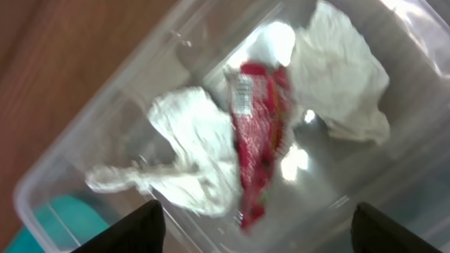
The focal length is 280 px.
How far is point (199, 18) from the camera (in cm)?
25.4
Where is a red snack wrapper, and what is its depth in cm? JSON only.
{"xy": [260, 88], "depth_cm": 22.5}
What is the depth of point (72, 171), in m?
0.297
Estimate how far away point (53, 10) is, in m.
0.282
